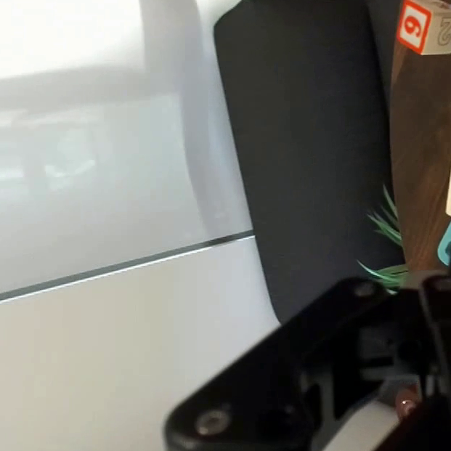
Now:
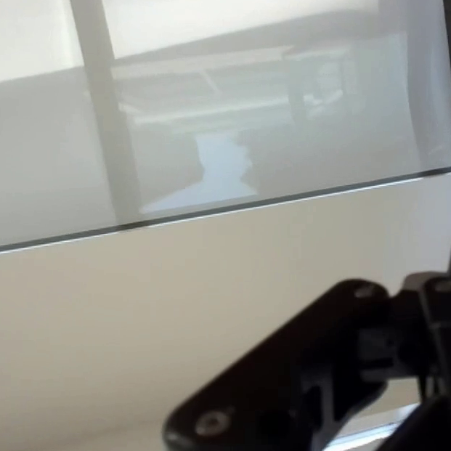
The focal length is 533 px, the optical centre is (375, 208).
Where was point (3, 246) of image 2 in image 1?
out of view
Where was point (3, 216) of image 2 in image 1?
out of view
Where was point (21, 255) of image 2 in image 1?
out of view
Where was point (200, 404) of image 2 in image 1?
on the gripper
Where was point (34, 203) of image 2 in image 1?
out of view
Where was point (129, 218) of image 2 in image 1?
out of view
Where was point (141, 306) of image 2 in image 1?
out of view
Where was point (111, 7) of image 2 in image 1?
out of view
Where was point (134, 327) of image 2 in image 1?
out of view
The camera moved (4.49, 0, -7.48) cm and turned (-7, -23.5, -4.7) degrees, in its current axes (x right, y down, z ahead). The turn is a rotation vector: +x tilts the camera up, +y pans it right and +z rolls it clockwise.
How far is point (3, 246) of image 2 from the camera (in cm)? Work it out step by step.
In image 1: out of view, so can't triangulate
Estimated depth ≈ 108.4 cm
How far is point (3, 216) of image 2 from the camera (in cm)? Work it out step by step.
In image 1: out of view, so can't triangulate
Estimated depth ≈ 106.2 cm
